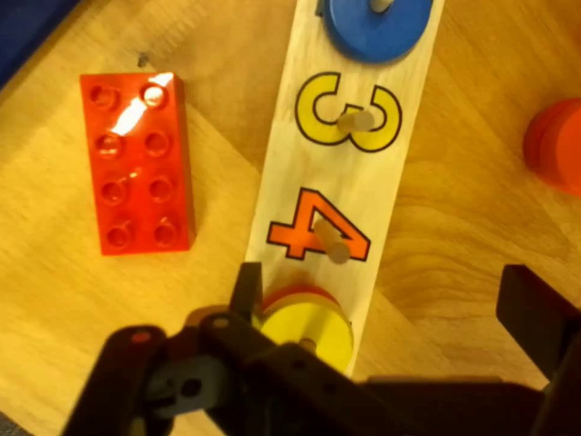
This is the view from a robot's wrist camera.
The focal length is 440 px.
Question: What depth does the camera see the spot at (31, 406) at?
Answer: 18.8 centimetres

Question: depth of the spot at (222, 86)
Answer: 17.2 centimetres

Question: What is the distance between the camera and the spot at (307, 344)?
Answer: 16.9 centimetres

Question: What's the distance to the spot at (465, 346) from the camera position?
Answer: 20.0 centimetres

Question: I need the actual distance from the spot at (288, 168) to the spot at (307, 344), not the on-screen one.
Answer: 6.8 centimetres

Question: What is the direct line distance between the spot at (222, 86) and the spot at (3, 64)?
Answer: 7.7 centimetres

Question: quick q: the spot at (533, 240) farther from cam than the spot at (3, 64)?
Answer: Yes

